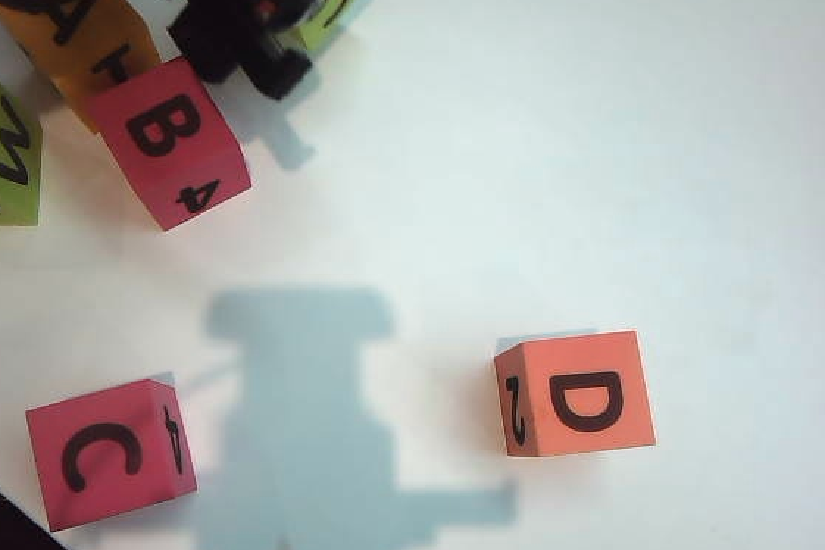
<question>Hauling the orange block at pixel column 571, row 391 over to the red cube at pixel column 172, row 144, which side of the orange block at pixel column 571, row 391 is the leading side, left or right? Return JSON.</question>
<answer>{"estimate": "left"}</answer>
<question>If you subtract the horizontal image position of the red cube at pixel column 172, row 144 from that of the orange block at pixel column 571, row 391, measured from the left edge, is the result positive? Return JSON.</question>
<answer>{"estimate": "yes"}</answer>
